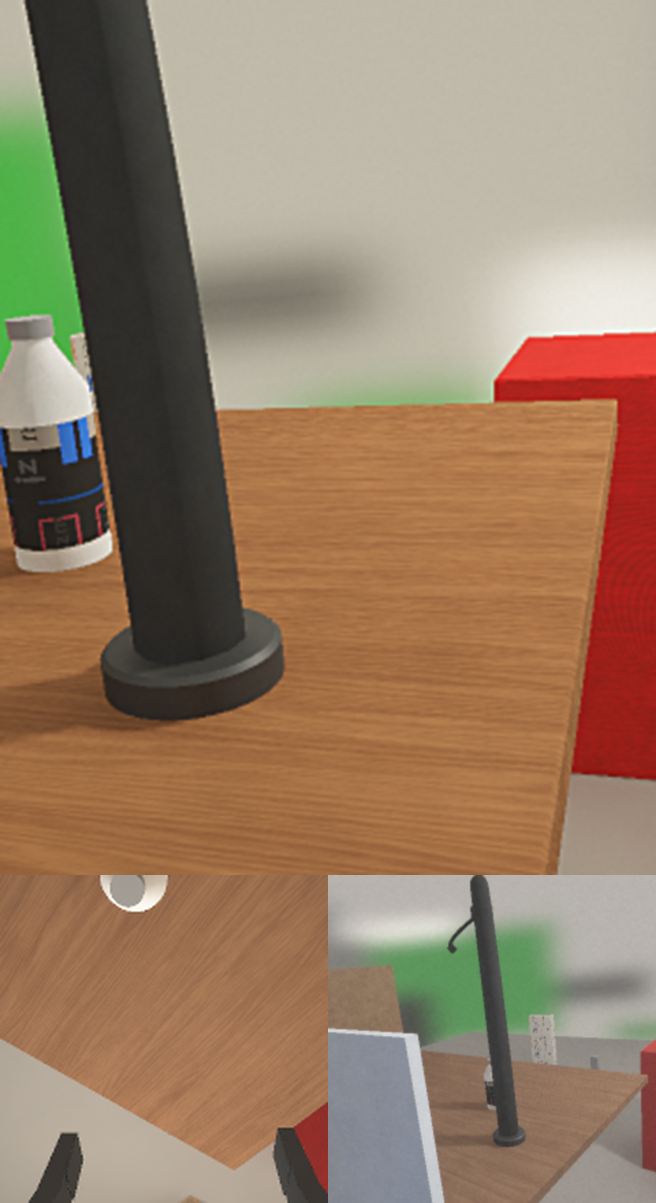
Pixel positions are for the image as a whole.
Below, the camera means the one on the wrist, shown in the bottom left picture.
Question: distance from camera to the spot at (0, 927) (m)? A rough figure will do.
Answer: 0.5 metres

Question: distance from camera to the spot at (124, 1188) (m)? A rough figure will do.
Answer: 2.2 metres

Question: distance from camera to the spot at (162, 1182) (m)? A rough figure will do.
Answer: 2.2 metres

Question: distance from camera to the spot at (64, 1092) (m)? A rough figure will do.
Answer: 1.9 metres

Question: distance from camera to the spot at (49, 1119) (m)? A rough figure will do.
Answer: 2.0 metres

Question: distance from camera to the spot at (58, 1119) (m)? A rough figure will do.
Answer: 2.0 metres

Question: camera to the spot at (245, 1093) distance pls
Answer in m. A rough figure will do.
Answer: 0.7 metres

